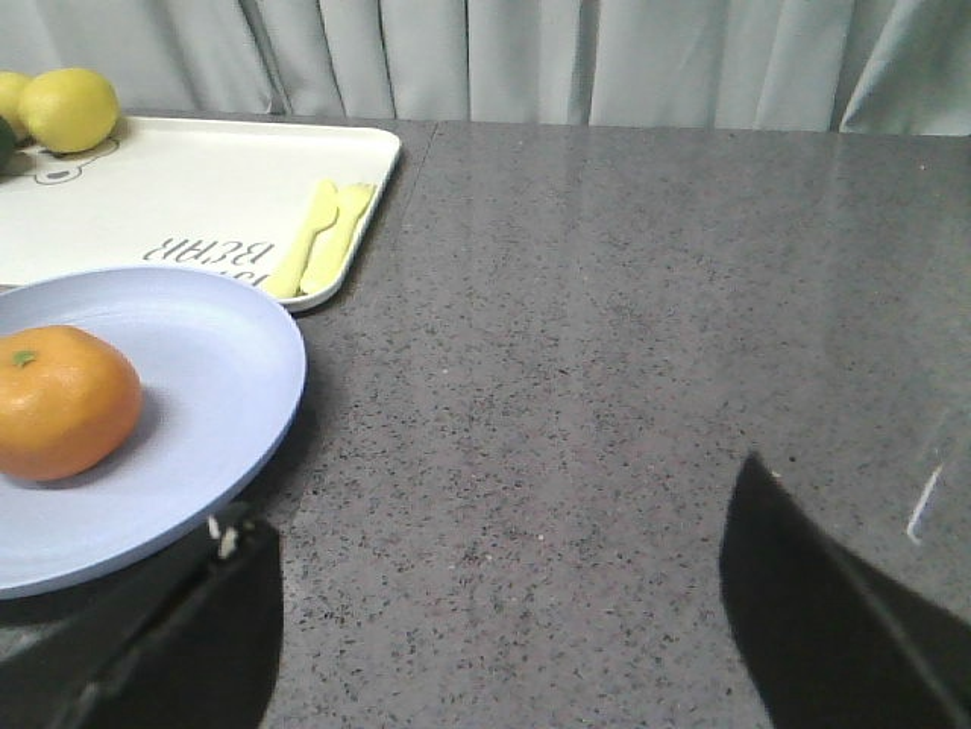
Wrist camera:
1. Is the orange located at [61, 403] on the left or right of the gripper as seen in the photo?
Left
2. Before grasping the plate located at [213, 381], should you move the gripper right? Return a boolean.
False
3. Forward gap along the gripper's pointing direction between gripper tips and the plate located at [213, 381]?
11.1 in
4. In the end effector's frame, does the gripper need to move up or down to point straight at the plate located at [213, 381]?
Down
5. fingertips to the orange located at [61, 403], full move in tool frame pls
Left by 7.5 in, then down by 2.7 in, then forward by 8.1 in
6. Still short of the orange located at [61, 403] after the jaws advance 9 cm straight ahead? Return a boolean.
True
